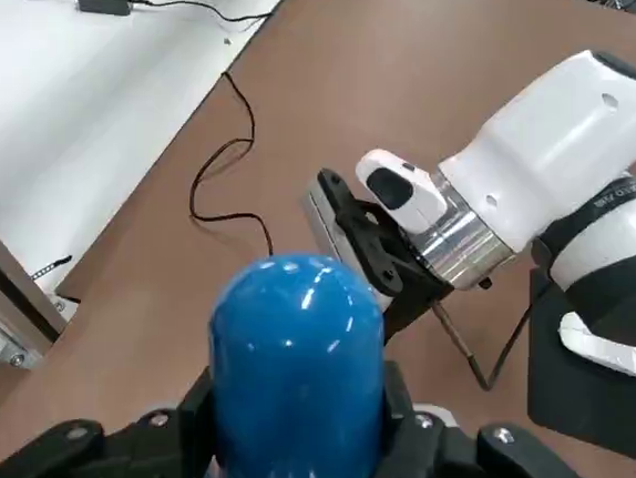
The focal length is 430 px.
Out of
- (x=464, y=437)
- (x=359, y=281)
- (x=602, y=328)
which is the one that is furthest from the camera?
(x=602, y=328)

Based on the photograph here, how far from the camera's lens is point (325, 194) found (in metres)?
0.296

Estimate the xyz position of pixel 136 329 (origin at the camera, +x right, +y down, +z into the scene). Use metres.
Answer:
(-0.188, 0.094, 0.449)

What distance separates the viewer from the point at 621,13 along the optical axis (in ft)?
3.503

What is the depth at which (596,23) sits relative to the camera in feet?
3.326

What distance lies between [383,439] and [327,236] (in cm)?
17.2

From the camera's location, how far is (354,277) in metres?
0.126

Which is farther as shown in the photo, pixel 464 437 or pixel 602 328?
pixel 602 328

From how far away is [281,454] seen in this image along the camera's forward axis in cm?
11.3

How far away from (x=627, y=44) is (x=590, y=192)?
98.3cm

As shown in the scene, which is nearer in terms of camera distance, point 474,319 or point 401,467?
point 401,467

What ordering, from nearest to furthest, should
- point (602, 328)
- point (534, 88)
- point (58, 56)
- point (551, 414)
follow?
point (534, 88) < point (602, 328) < point (551, 414) < point (58, 56)

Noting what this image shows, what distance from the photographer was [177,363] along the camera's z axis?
17.11 inches

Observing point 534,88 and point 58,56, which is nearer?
point 534,88

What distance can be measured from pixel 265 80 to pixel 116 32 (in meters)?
0.283

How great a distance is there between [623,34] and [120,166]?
1146 mm

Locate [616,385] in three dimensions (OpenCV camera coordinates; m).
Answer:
(0.343, 0.168, 0.480)

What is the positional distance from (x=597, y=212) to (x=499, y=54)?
0.703 meters

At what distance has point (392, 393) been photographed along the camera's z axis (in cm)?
12.2

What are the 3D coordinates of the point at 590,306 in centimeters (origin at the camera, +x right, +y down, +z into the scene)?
(19.1, 4.8, 29.5)

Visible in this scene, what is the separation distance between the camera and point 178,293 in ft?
1.571

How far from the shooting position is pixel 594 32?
0.986 meters

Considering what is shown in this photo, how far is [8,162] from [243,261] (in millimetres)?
338
